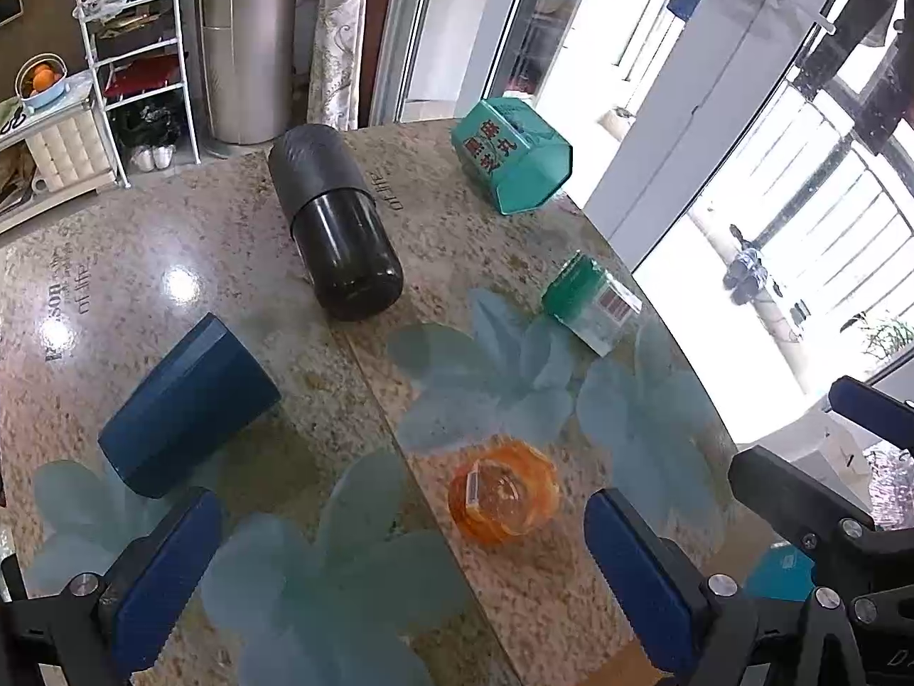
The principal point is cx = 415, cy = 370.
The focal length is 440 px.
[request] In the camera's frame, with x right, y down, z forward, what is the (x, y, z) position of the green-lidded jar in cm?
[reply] (15.2, -5.0, 33.7)
